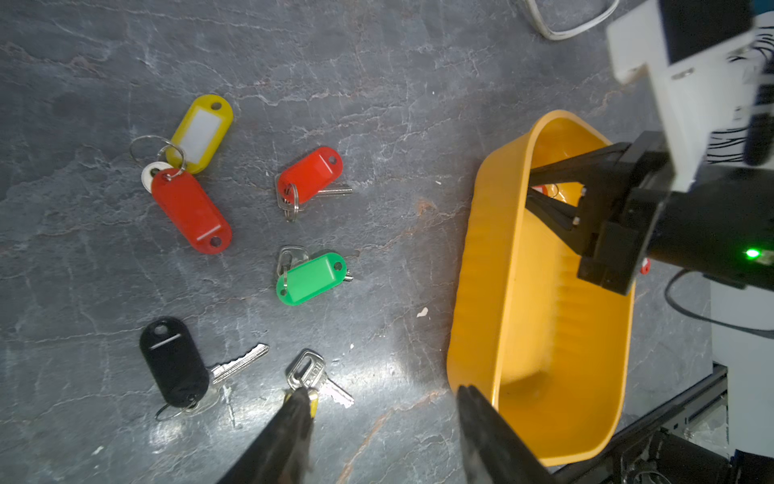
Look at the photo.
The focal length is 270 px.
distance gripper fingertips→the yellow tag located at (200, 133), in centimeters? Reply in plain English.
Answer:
The yellow tag located at (200, 133) lies roughly 16.3 cm from the fingertips.
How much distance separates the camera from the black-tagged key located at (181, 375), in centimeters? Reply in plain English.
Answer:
The black-tagged key located at (181, 375) has a depth from the camera of 15.1 cm.
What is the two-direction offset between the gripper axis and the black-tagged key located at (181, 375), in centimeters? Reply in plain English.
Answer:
The in-plane displacement from the gripper axis to the black-tagged key located at (181, 375) amounts to 11.4 cm left and 4.2 cm down.
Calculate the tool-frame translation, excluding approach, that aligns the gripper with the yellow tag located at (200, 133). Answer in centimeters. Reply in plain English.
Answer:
The sideways and vertical offset from the gripper's axis to the yellow tag located at (200, 133) is 10.5 cm left and 7.1 cm up.
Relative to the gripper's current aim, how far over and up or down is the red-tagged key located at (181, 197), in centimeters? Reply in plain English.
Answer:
Lining up the fingers on the red-tagged key located at (181, 197) means moving them 11.1 cm left and 4.3 cm up.
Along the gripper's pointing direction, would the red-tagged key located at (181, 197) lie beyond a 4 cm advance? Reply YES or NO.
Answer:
YES.
